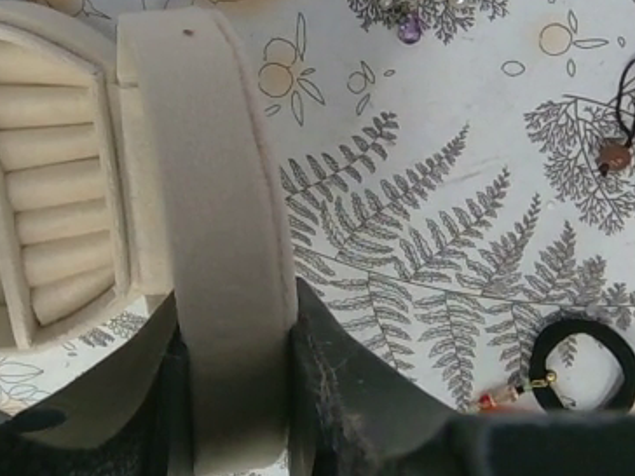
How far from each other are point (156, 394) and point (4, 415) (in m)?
0.022

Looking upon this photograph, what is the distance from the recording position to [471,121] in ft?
0.682

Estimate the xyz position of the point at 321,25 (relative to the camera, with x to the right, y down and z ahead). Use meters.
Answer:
(0.001, -0.063, 0.200)

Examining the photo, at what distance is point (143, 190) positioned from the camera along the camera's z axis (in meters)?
0.172

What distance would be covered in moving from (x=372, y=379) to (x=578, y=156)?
0.472ft

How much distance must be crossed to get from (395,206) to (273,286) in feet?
0.373

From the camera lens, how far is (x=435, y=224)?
0.712 ft

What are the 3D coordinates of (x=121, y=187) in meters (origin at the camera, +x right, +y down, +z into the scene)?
(-0.053, -0.014, 0.179)

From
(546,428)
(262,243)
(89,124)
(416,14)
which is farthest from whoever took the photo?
(416,14)

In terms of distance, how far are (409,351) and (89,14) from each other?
14.7 cm

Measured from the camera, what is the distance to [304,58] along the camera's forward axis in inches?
7.99

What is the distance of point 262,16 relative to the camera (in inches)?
7.86

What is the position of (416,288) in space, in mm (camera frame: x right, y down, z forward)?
(31, 16, 223)

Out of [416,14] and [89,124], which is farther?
[416,14]

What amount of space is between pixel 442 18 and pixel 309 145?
0.053m

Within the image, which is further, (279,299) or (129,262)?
(129,262)

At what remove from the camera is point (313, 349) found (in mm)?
103

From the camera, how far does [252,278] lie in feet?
0.350

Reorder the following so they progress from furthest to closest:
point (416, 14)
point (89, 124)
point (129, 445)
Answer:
point (416, 14)
point (89, 124)
point (129, 445)

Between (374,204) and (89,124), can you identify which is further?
(374,204)

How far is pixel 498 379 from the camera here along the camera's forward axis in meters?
0.231

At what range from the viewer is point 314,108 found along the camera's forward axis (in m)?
0.207

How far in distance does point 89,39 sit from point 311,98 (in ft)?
0.221
